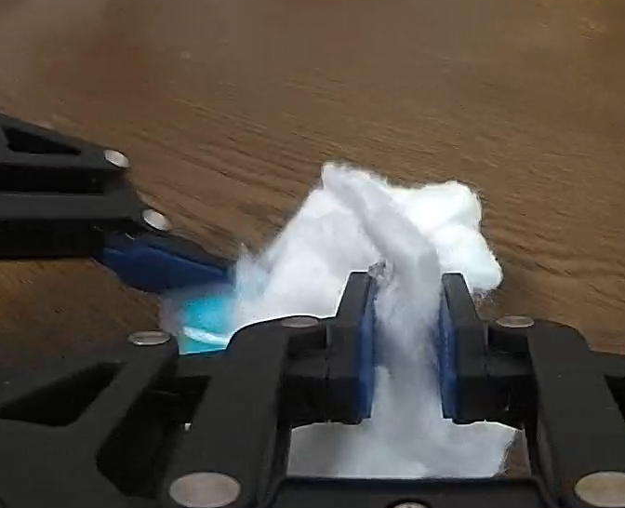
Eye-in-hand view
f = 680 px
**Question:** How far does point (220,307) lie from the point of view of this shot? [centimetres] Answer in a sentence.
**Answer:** Seen from the camera, point (220,307) lies at a depth of 18.7 centimetres.

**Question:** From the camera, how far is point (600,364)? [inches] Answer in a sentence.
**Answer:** The camera sees point (600,364) at a depth of 3.4 inches.

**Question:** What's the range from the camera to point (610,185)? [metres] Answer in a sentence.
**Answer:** Point (610,185) is at a depth of 0.237 metres.

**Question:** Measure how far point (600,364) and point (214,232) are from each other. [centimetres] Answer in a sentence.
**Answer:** Point (214,232) lies at a distance from point (600,364) of about 18.8 centimetres.

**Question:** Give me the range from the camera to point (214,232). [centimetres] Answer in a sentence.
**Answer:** The range from the camera to point (214,232) is 25.8 centimetres.

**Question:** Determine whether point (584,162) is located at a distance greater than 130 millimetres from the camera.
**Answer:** yes

